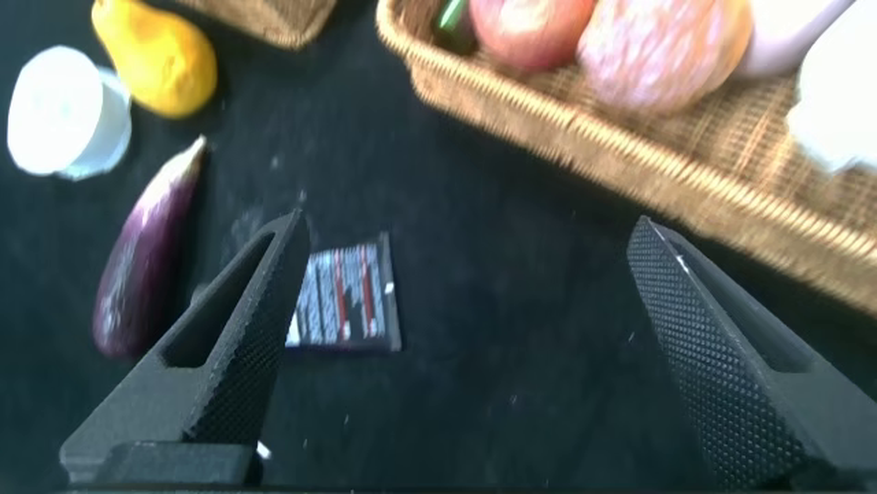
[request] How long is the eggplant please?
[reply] 0.157 metres.
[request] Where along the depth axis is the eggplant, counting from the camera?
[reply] 0.318 metres.
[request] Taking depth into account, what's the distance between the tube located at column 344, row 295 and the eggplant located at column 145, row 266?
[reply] 0.154 metres.
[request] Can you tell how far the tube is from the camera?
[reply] 0.288 metres.
